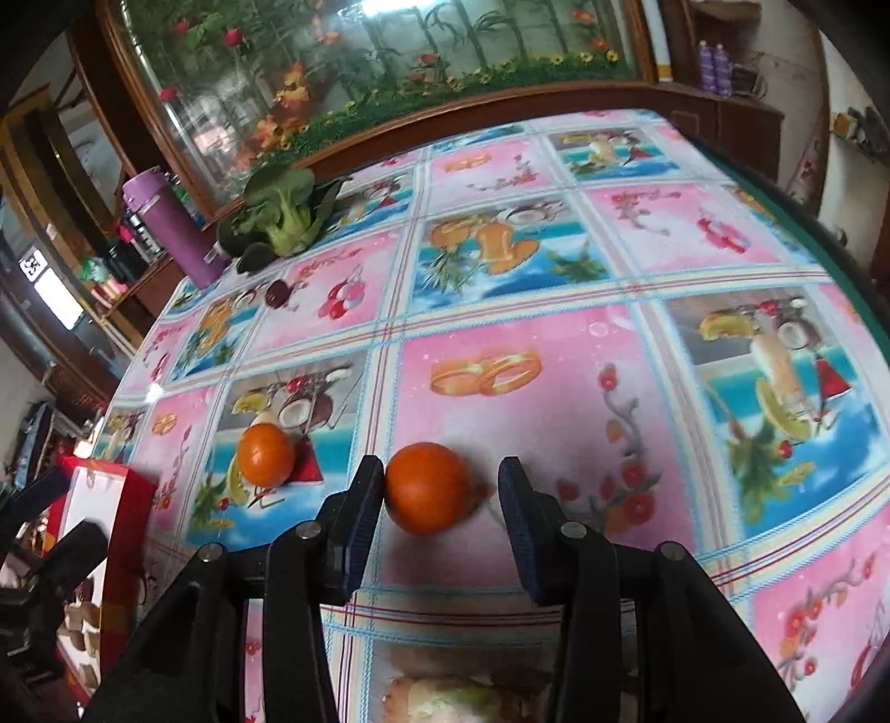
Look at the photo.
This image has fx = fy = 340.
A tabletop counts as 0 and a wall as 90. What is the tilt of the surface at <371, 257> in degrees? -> 0
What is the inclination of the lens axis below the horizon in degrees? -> 47
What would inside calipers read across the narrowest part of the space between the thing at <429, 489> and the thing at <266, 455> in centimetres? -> 6.6
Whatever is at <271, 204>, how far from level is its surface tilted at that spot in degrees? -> 61
